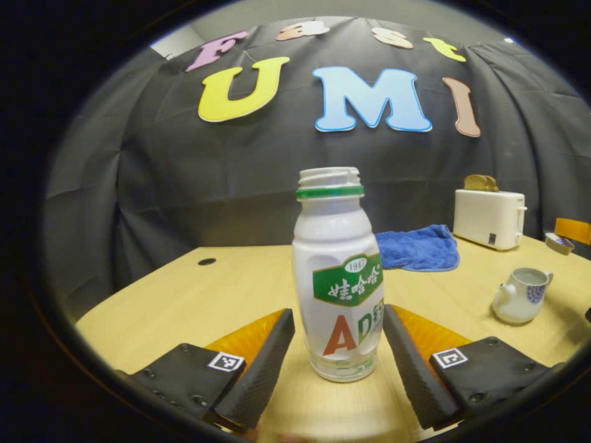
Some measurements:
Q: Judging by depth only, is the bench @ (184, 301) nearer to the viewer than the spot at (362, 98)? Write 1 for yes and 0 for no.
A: 1
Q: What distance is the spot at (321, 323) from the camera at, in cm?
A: About 10.8 cm
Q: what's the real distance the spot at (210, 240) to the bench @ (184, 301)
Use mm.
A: About 389 mm
